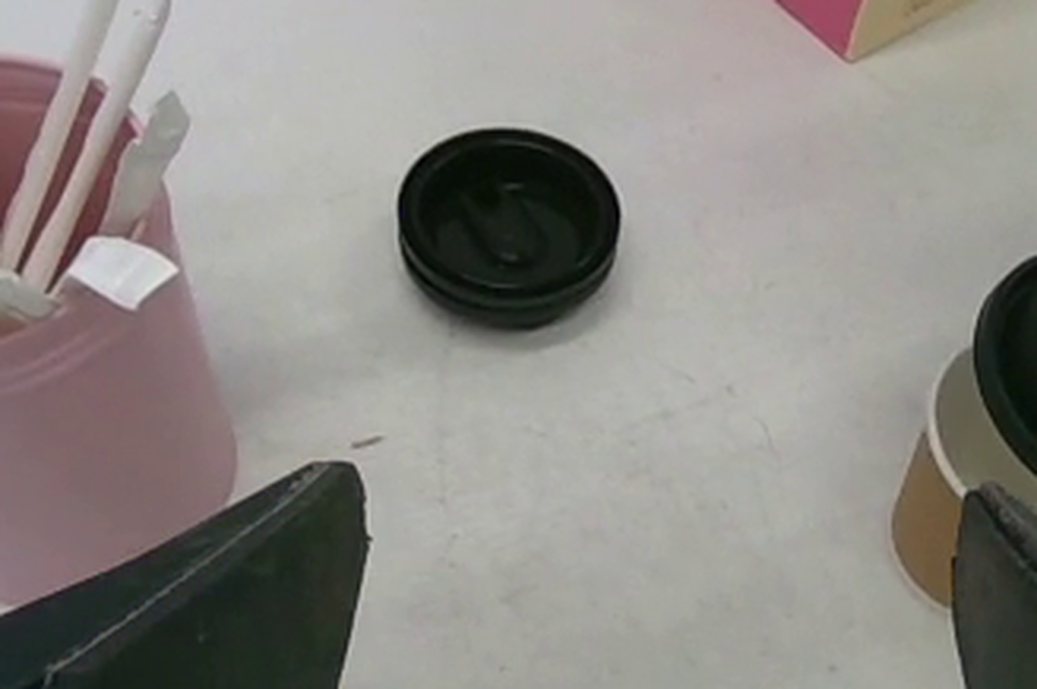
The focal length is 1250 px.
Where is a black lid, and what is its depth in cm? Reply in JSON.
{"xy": [507, 216], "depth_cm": 51.5}
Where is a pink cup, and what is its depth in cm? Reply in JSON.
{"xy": [58, 447], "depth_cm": 34.0}
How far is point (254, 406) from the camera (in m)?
0.472
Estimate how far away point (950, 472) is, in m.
0.408
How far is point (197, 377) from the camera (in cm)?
39.2
